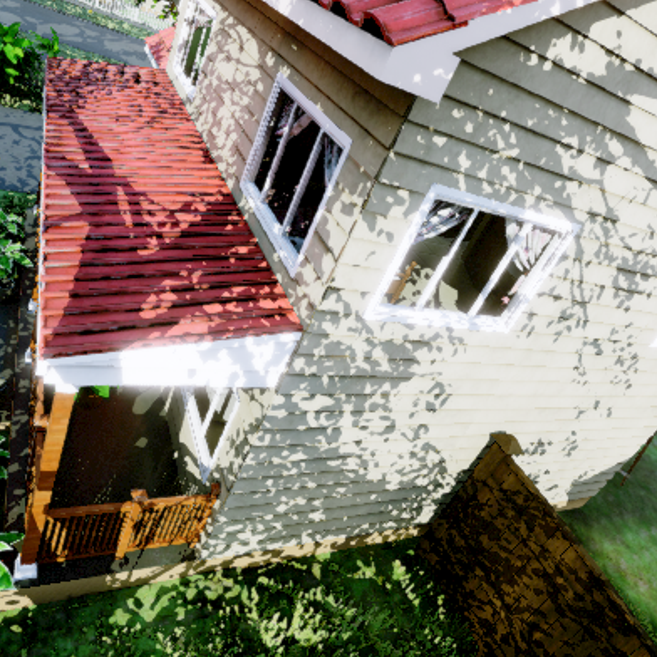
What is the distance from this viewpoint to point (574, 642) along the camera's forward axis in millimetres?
6311

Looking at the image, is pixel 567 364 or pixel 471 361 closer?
pixel 471 361

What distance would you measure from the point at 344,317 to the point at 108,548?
12.4ft

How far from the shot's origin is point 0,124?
47.2 feet

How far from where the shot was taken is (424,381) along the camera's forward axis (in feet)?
19.7

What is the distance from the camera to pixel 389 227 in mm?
4368

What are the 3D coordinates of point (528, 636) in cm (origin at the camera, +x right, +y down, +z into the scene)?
(245, 371, 681)

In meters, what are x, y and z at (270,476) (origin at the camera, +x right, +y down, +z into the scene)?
(-0.63, 1.61, 6.05)

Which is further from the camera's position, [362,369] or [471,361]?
[471,361]

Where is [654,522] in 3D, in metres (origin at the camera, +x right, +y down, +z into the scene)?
(6.88, 4.03, 11.57)

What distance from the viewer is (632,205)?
17.7ft

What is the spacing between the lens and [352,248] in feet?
14.3

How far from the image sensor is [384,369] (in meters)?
5.58

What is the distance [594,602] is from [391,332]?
3.87m

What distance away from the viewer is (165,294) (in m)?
4.77

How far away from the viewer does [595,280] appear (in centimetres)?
601

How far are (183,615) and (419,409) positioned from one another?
11.7ft

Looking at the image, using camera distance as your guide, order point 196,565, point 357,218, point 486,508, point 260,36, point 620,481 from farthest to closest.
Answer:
point 620,481, point 486,508, point 196,565, point 260,36, point 357,218

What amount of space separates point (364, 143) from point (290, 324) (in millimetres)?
1678

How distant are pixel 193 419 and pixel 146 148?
369 cm

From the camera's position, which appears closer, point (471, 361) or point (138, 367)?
point (138, 367)

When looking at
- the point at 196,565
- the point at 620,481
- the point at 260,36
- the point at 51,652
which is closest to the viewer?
the point at 51,652

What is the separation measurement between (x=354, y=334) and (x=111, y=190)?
3327mm
